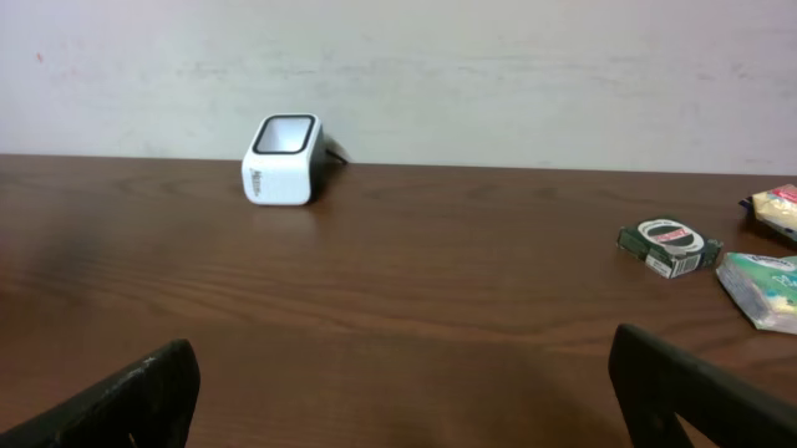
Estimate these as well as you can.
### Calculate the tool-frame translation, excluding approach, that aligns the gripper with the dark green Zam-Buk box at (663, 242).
25.8 cm to the right and 10.8 cm down

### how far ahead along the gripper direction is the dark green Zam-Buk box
27.6 cm

